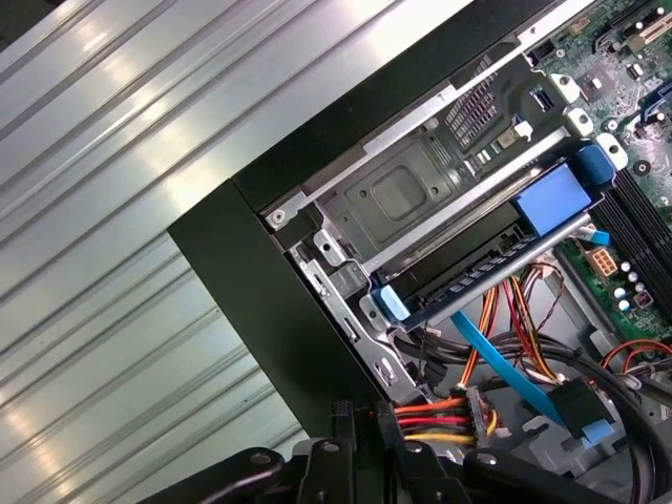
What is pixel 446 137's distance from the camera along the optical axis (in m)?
0.324

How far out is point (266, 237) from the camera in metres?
0.172

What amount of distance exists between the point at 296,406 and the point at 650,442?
202 millimetres

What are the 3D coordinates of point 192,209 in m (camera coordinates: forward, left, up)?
(0.173, 0.060, 0.020)

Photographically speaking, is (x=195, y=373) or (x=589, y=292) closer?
(x=589, y=292)

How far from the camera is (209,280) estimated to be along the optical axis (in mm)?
174

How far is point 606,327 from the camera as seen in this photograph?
0.321 metres

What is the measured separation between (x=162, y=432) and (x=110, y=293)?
5.10 inches

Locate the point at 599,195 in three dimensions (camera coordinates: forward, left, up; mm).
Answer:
(183, -117, 28)

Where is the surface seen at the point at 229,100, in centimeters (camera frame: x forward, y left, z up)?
(35.0, 9.0, 13.3)

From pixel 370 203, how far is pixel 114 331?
24.8 centimetres

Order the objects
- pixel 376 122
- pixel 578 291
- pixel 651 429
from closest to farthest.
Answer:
pixel 376 122
pixel 651 429
pixel 578 291

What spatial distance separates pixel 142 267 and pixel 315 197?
0.247 meters

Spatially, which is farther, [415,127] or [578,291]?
[578,291]

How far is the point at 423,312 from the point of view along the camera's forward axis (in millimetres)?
195

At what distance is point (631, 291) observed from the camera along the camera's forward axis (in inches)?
12.12

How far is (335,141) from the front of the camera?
168 millimetres

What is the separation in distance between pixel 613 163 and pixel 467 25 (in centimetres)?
8.5

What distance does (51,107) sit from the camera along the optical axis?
359mm

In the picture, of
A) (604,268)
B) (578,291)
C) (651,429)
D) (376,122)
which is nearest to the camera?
(376,122)

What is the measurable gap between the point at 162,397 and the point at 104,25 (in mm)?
326

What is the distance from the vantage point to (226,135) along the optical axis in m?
0.351

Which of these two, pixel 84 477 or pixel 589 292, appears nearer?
pixel 589 292
